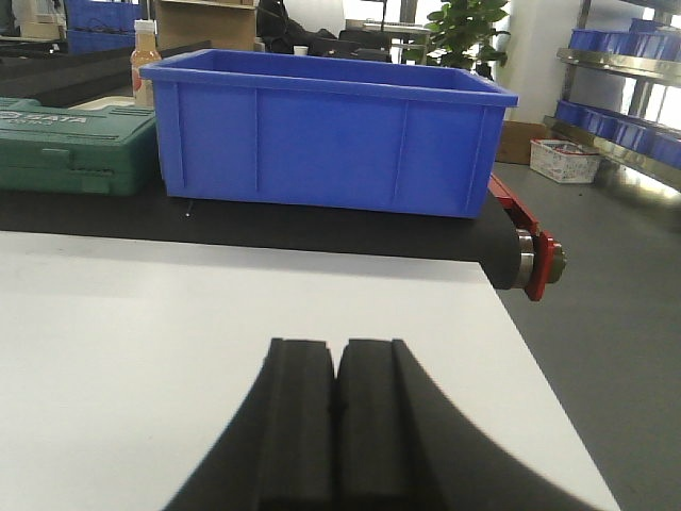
Relative to the camera, is the point at x=483, y=226 farther off than the point at x=469, y=341? True or false?
=> true
Estimate the distance from the camera to the point at x=296, y=169.
=> roughly 70.7 cm
Which is the closer of the two, the point at x=217, y=188 or the point at x=12, y=467?
=> the point at x=12, y=467
What's the camera depth reading for the point at x=425, y=302?
=> roughly 59.0 cm
